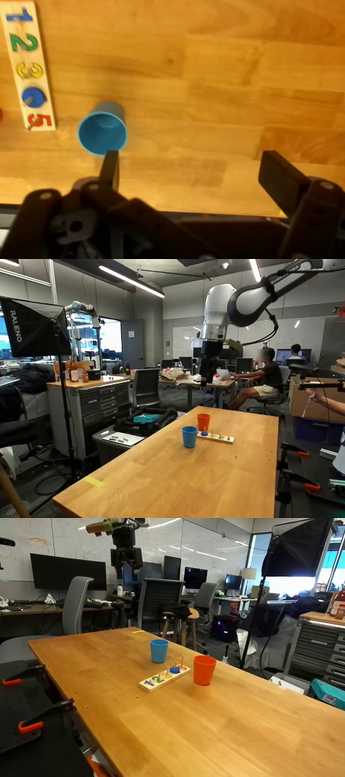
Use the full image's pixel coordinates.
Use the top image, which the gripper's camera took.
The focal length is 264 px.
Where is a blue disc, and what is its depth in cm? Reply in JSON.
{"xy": [33, 96], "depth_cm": 44.4}
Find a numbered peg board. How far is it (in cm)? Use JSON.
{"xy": [26, 57], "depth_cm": 42.5}
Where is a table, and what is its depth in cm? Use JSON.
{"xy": [201, 115], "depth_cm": 48.0}
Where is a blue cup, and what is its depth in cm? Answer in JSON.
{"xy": [102, 133], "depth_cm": 46.1}
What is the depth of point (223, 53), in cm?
43.1
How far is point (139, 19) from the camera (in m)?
0.41
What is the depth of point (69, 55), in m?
0.43
